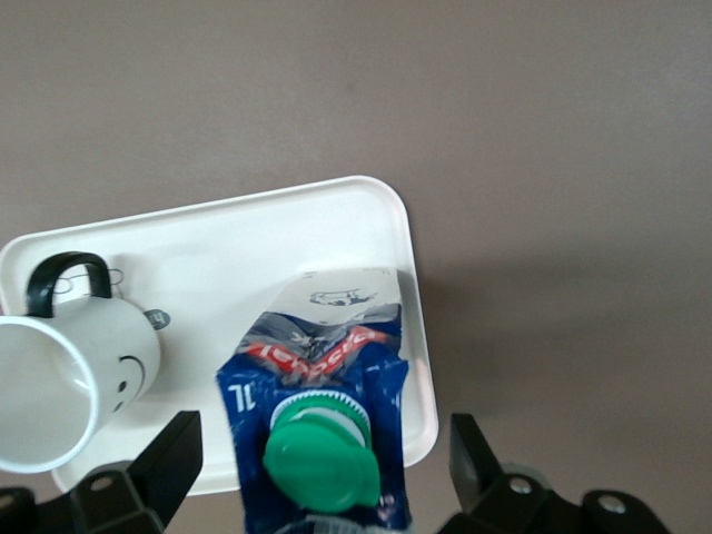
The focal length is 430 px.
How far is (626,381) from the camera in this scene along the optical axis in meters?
0.317

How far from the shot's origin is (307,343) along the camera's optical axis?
17.2 centimetres

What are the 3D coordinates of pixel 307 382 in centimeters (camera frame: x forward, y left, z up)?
(13.7, 1.6, -3.6)

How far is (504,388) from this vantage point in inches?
12.67

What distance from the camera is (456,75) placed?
29.3cm

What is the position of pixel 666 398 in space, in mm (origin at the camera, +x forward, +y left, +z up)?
(317, -229, -97)

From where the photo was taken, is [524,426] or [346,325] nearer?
[346,325]

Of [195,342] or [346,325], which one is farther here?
[195,342]

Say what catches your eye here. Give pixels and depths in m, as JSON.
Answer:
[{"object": "milk", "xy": [323, 434], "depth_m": 0.120}]

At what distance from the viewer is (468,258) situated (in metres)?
0.310

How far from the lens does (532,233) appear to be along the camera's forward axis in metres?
0.305

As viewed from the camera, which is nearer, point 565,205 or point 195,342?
point 565,205

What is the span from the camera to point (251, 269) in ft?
1.040

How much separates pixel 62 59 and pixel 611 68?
1.253ft

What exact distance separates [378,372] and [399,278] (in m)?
0.175

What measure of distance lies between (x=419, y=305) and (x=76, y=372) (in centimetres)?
26.2

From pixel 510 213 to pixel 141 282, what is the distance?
0.276 metres

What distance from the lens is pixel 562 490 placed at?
331 millimetres
